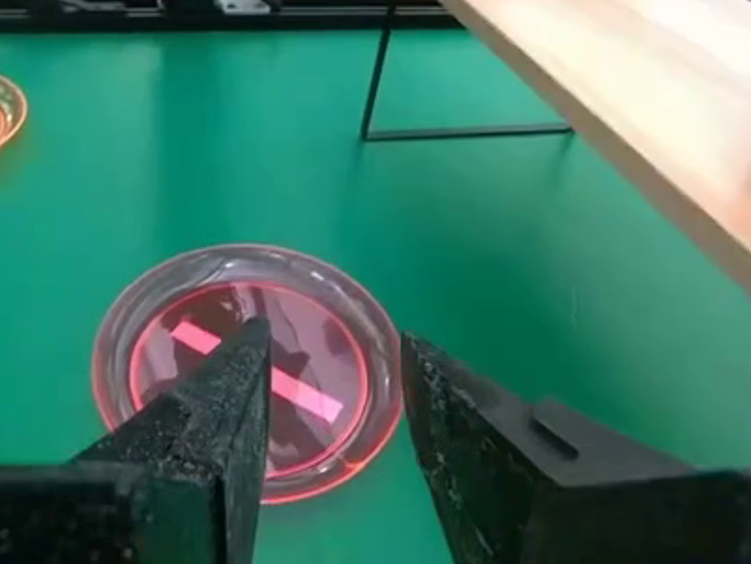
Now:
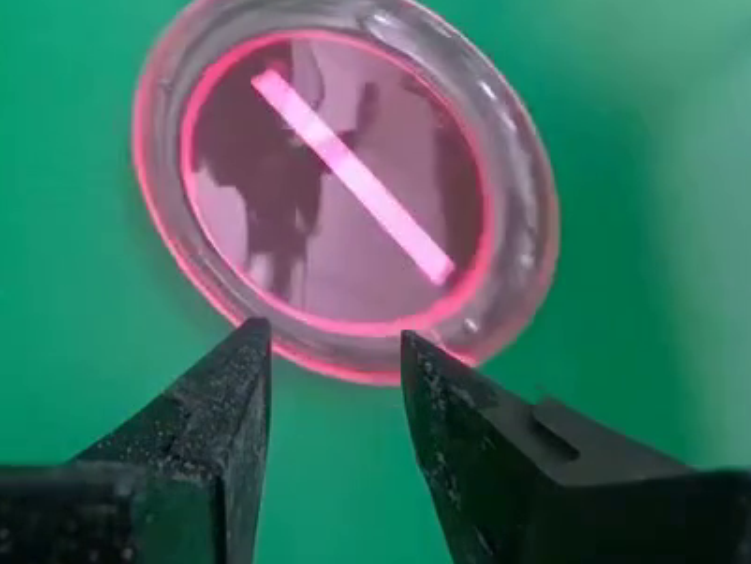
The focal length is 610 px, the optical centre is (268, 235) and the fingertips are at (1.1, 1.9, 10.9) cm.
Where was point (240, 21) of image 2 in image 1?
[157, 292]
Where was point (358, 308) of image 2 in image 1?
[281, 457]
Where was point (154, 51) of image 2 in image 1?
[101, 329]
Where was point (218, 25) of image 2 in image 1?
[142, 299]
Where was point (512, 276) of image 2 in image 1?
[388, 399]
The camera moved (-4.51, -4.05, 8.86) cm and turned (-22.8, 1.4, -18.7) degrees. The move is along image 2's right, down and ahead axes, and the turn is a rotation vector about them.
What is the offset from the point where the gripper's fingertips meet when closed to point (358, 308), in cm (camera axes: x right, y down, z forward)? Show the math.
Same point in image 1: (281, 457)
Lens distortion: small
With the camera's turn undone = (281, 457) rotated by (22.8, -1.4, 18.7) degrees = (236, 200)
Shift in x = 236 − 358 = -122 px
Pixels from centre = 236 − 268 = -32 px
Depth = (focal length × move right − pixels from centre × move ahead) ÷ shift = (610 × (-4.51) − (-32) × 8.86) ÷ (-122) = (-2751.1 − (-283.52)) ÷ (-122) = -2467.58 ÷ (-122) = 20.2 cm
Right of the camera = (x − centre x) × depth ÷ focal length = (358 − 268) × 20.2 ÷ 610 = 3.0 cm
Down from the camera = (y − centre y) × depth ÷ focal length = (308 − 235) × 20.2 ÷ 610 = 2.4 cm
Offset = (right, down, depth) − fingertips = (3.0, 2.4, 20.2) − (1.1, 1.9, 10.9) = (1.9, 0.5, 9.3) cm
Between the fingers? no
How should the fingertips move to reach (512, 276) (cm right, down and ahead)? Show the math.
Same point in image 1: (388, 399)
Lens distortion: small
With the camera's turn undone = (388, 399) rotated by (22.8, -1.4, 18.7) degrees = (351, 182)
Shift in x = 351 − 512 = -161 px
Pixels from centre = 351 − 268 = 83 px
Depth = (focal length × move right − pixels from centre × move ahead) ÷ shift = (610 × (-4.51) − 83 × 8.86) ÷ (-161) = (-2751.1 − 735.38) ÷ (-161) = -3486.48 ÷ (-161) = 21.7 cm
Right of the camera = (x − centre x) × depth ÷ focal length = (512 − 268) × 21.7 ÷ 610 = 8.7 cm
Down from the camera = (y − centre y) × depth ÷ focal length = (276 − 235) × 21.7 ÷ 610 = 1.5 cm
Offset = (right, down, depth) − fingertips = (8.7, 1.5, 21.7) − (1.1, 1.9, 10.9) = (7.6, -0.4, 10.8) cm
Between the fingers? no
